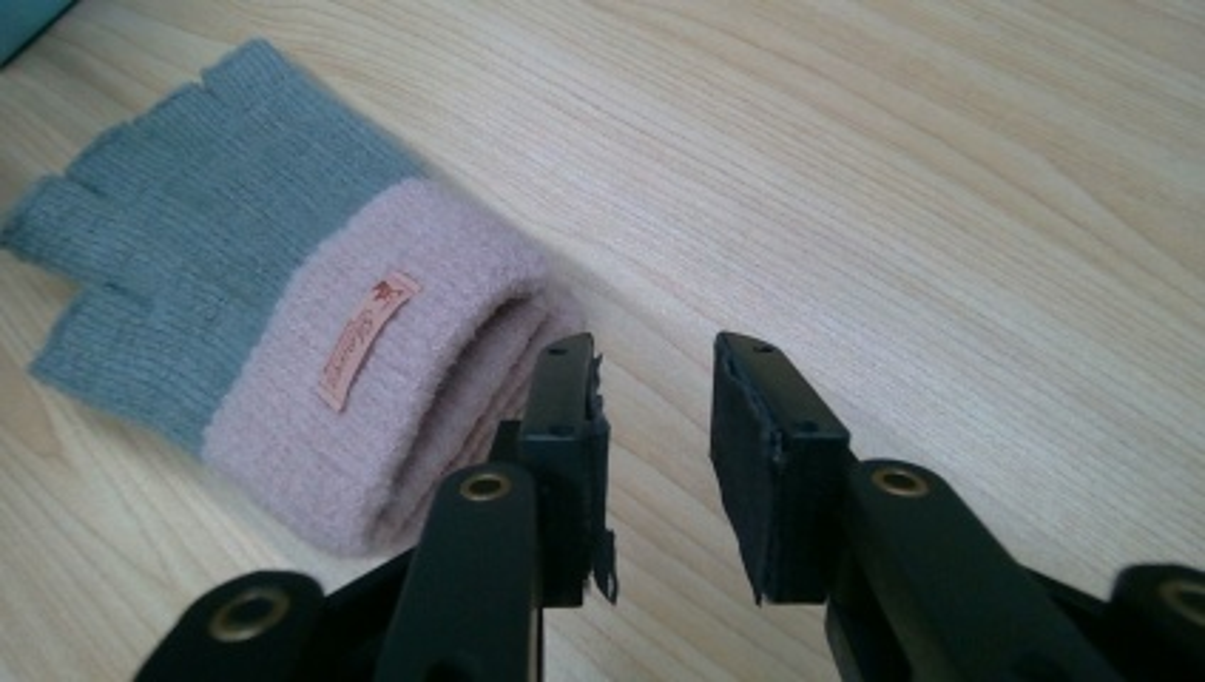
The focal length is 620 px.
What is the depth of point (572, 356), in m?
0.098
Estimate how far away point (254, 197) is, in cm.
18.3
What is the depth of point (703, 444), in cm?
15.6
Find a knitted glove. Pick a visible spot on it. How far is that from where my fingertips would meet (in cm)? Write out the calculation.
Where the fingertips would meet: at (650, 376), depth ≈ 11.2 cm
Knitted glove: at (231, 217), depth ≈ 18.1 cm
Ahead = object depth - fingertip depth = 18.1 - 11.2 = 6.9 cm
Right of the fingertips ≈ -11.8 cm
Down from the fingertips ≈ -4.3 cm
Total distance = sqrt(ahead^2 + right^2 + down^2) = sqrt(6.9^2 + (-11.8)^2 + (-4.3)^2) = 14.3 cm
